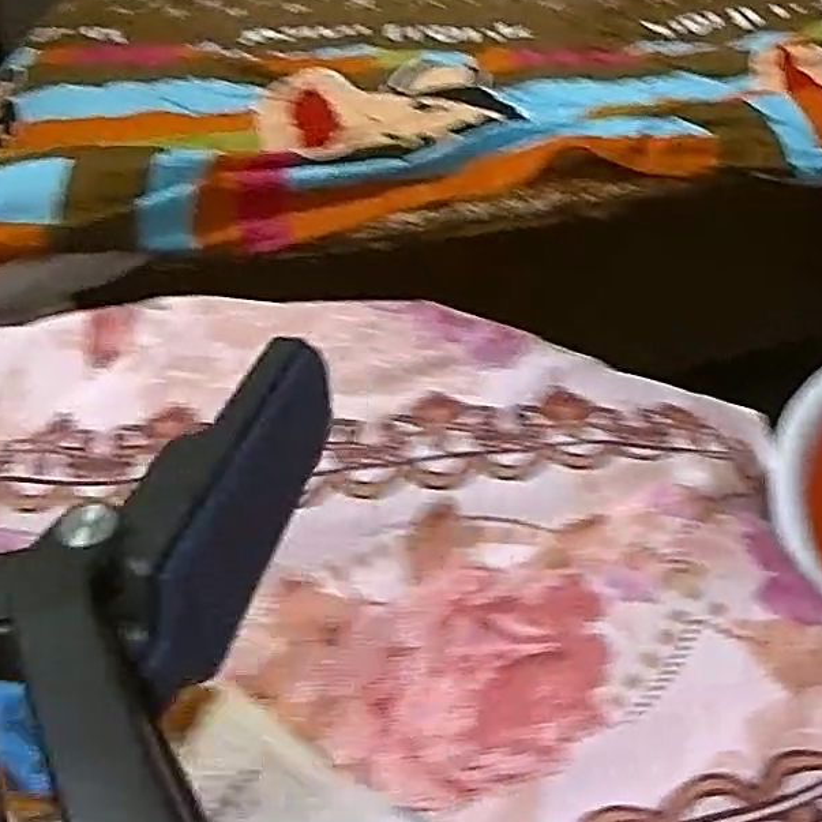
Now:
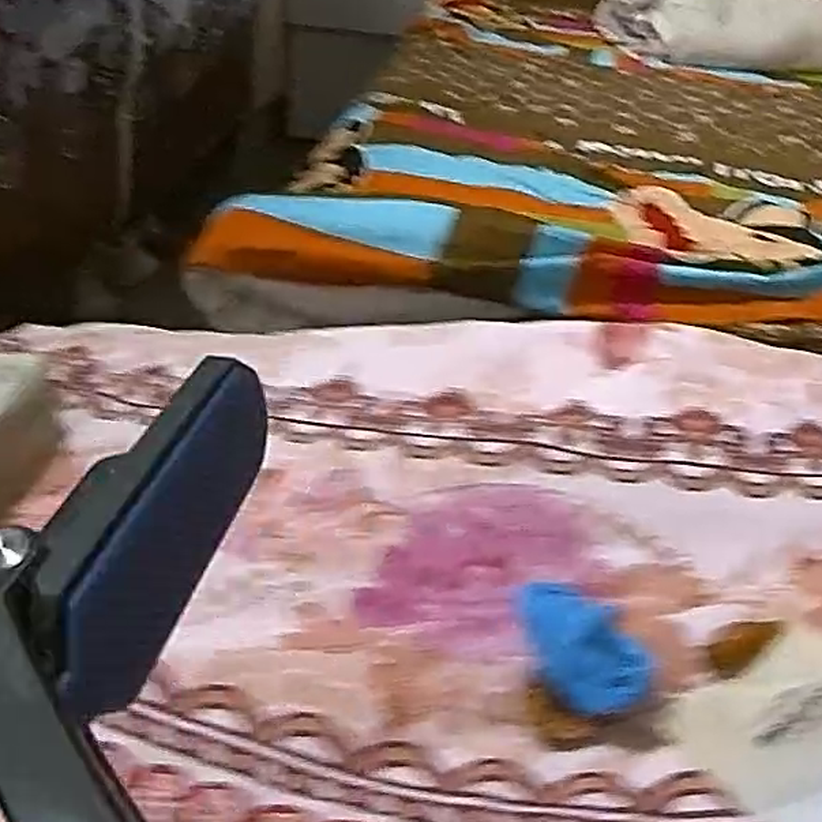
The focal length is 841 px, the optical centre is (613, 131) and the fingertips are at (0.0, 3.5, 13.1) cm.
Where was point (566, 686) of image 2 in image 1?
[11, 769]
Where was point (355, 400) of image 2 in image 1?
out of view
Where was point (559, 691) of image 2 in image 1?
[9, 774]
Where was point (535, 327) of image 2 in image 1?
[44, 322]
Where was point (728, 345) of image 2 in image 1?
[225, 312]
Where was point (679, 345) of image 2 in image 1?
[168, 325]
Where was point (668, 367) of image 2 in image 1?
[156, 355]
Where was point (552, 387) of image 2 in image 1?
[44, 401]
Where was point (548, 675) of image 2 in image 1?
out of view
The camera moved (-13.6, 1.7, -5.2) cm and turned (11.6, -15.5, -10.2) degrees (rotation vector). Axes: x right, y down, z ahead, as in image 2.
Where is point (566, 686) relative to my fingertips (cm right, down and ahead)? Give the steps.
In image 1: (11, 769)
Lens distortion: too large to triangulate
Depth: about 18.0 cm
Right of the camera: about -1.2 cm
Down from the camera: about 14.2 cm
From the fingertips = (right, down, depth) - fingertips = (-1.2, 14.2, 18.0) - (0.0, 3.5, 13.1) = (-1.2, 10.7, 4.9) cm
Is that point where the fingertips would close? no
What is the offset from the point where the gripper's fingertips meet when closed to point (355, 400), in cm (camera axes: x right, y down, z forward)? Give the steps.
In image 1: out of view, so can't triangulate
Depth: about 30.9 cm
Right of the camera: about -10.2 cm
Down from the camera: about 10.6 cm
From the fingertips = (right, down, depth) - fingertips = (-10.2, 10.6, 30.9) - (0.0, 3.5, 13.1) = (-10.2, 7.1, 17.8) cm
Is that point where the fingertips would close? no
